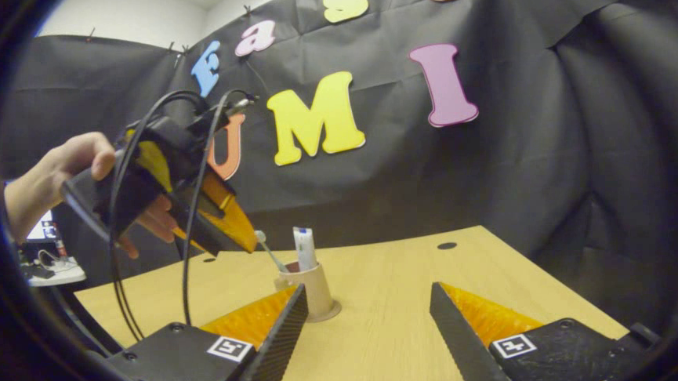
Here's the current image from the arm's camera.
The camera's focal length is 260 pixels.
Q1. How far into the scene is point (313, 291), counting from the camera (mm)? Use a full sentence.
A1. The picture puts point (313, 291) at a depth of 390 mm.

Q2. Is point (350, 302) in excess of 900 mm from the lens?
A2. Nope.

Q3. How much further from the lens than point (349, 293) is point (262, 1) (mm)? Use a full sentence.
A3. The extra depth of point (262, 1) over point (349, 293) is 526 mm.

